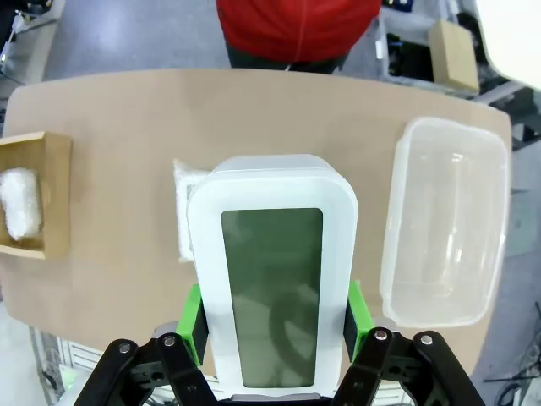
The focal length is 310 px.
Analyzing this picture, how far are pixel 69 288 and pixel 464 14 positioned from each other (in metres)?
2.174

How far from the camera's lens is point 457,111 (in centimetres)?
51.1

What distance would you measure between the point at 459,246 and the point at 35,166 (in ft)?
3.008

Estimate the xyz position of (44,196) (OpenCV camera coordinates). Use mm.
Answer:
(-429, -25, 472)

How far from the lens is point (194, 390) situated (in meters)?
0.078

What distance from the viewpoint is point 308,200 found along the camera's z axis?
4.14 inches

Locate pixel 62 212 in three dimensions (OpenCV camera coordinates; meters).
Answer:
(-0.425, 0.006, 0.527)

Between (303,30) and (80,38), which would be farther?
(80,38)

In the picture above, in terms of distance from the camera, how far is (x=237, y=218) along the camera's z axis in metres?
0.108

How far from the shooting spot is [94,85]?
1.756ft

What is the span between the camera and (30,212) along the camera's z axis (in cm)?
50.5

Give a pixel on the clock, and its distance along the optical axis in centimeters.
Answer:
[272, 279], 11.7 centimeters

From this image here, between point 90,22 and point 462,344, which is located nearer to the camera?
point 462,344

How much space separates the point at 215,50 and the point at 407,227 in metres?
1.349

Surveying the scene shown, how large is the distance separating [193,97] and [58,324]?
59.7 cm

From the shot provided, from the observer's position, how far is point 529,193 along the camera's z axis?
3.225 ft

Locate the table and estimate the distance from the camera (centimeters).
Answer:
(372, 161), 52.3 centimeters

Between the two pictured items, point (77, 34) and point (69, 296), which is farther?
point (77, 34)

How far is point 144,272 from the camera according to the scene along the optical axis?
1.809 ft
